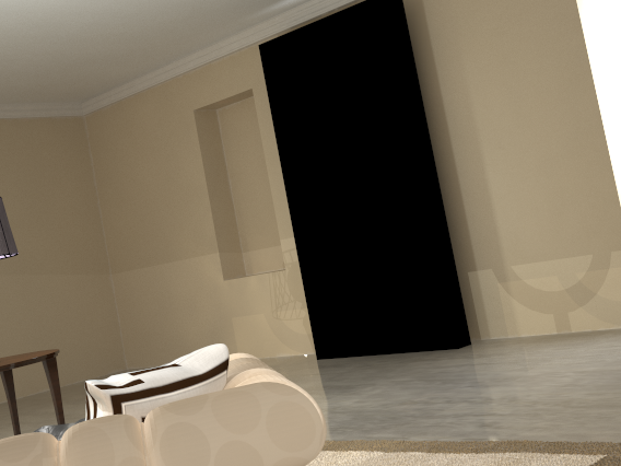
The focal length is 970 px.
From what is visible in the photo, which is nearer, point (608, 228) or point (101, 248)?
point (608, 228)

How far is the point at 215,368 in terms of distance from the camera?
161 centimetres

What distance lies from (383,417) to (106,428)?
2753mm

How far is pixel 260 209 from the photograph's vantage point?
292 inches

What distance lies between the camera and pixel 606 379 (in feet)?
12.8

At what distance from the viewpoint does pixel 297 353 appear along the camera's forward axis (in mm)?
6978

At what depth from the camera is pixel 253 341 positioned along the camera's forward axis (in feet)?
24.0

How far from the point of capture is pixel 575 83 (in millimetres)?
5184

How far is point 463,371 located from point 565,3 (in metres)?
2.06

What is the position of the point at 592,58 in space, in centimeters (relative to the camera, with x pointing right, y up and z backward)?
(152, 94, -514)

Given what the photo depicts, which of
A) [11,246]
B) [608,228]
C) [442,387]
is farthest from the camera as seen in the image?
[608,228]

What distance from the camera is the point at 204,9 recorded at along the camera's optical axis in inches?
243

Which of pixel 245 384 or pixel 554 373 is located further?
pixel 554 373

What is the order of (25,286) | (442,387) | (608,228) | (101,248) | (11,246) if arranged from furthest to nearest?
(101,248), (25,286), (608,228), (442,387), (11,246)

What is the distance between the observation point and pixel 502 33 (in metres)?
5.46

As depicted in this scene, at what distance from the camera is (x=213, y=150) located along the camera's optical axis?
24.8ft

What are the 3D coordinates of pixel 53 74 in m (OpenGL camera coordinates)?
(-1.94, 1.19, -7.25)

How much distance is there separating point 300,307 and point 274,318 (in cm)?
28

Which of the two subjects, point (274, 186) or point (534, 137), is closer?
point (534, 137)

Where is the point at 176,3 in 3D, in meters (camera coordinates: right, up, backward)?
(-0.83, 1.42, -5.92)

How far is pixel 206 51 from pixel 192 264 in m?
1.68

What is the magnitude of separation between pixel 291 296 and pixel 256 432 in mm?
5590

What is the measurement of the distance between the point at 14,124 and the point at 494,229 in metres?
4.35
